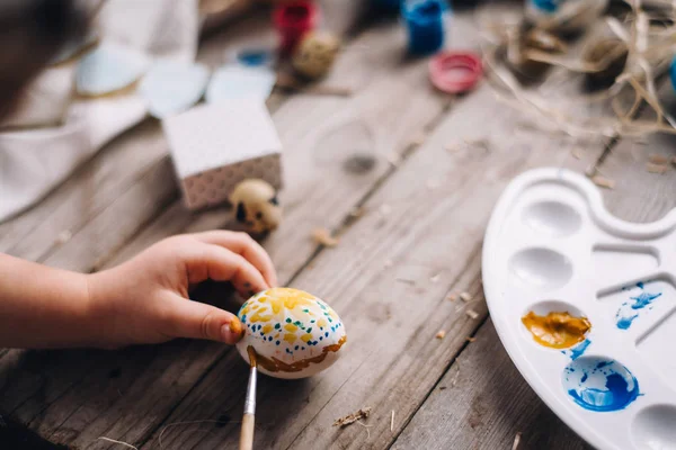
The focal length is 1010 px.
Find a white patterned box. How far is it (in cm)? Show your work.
Pixel: (223, 150)
Endpoints: (174, 165), (276, 132)
Span in pixels = √((276 - 174)² + (165 - 132)²) = 107 px
Physical span ≈ 6.6 cm
Distance = focal length × physical span / span in pixels = 1010 × 6.6 / 107 = 62.3 cm
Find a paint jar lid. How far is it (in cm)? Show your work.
Pixel: (455, 71)
Endpoints: (429, 74), (482, 68)
Span in pixels = √((482 - 429)² + (74 - 68)²) = 53 px
Physical span ≈ 3.7 cm
Distance = focal length × physical span / span in pixels = 1010 × 3.7 / 53 = 70.5 cm
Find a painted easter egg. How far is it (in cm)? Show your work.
Pixel: (291, 333)
Endpoints: (238, 316), (343, 350)
Span in pixels = √((343 - 238)² + (350 - 316)²) = 110 px
Physical span ≈ 5.5 cm
Distance = focal length × physical span / span in pixels = 1010 × 5.5 / 110 = 50.5 cm
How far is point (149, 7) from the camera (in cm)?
73.3
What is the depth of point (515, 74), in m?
0.70
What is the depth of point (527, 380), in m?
0.51
